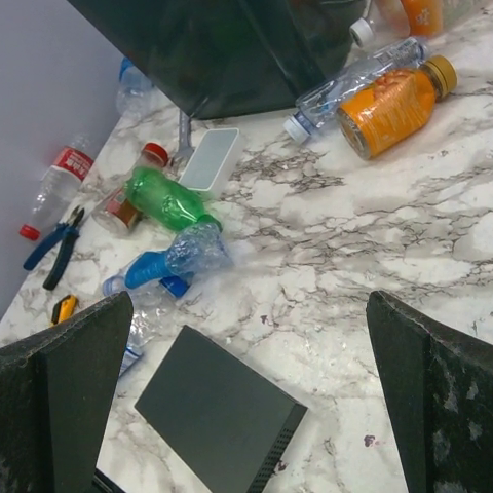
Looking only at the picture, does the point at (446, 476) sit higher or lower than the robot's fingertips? The point at (446, 476) is lower in the picture.
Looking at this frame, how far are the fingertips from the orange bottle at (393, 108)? Measured at the fingertips, my distance to the orange bottle at (393, 108) is 31.9 cm.
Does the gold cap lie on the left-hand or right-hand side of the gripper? The gold cap lies to the gripper's right.
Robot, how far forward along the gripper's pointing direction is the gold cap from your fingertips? The along-axis distance from the fingertips to the gold cap works out to 31.4 cm.
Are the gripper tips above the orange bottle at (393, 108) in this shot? No.
